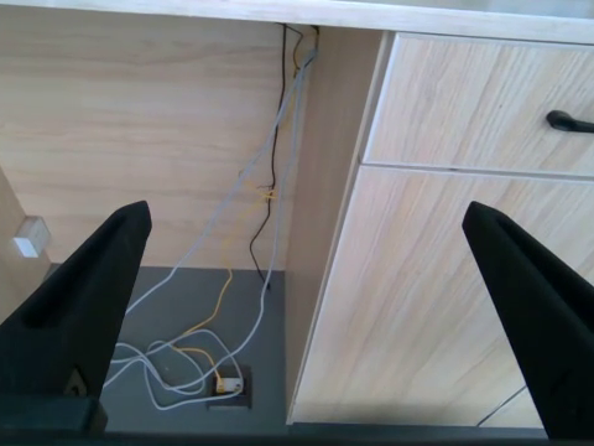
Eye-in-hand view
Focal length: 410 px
> What's the z-distance of the cabinet located at (442, 248) from the camera? Answer in inches. Round it.
Along the camera's viewing axis, the cabinet located at (442, 248) is 20 in out.
> How far back from the lens is pixel (210, 382)? Answer in inches. Round it.
From the look of it, pixel (210, 382) is 42 in from the camera.
> Camera-to-pixel (285, 72) range? Answer in inches. Round it.
The range from the camera to pixel (285, 72) is 33 in.
> What's the distance to pixel (201, 297) from the camera position? Answer in inches. Round it.
Pixel (201, 297) has a depth from the camera of 48 in.
> I want to know how far pixel (256, 255) is from the cabinet located at (442, 248). Answer in inches. Round it.
The vector from pixel (256, 255) to the cabinet located at (442, 248) has a length of 32 in.
> How much distance separates the camera from pixel (272, 81)? Answer in inches. Round it.
In this image, the depth of pixel (272, 81) is roughly 34 in.
> Give the depth of pixel (275, 92) relative to the camera. Answer in inches. Round it.
In this image, the depth of pixel (275, 92) is roughly 35 in.
> please estimate depth for pixel (256, 255)
Answer in inches. Round it.
The z-distance from the camera to pixel (256, 255) is 50 in.
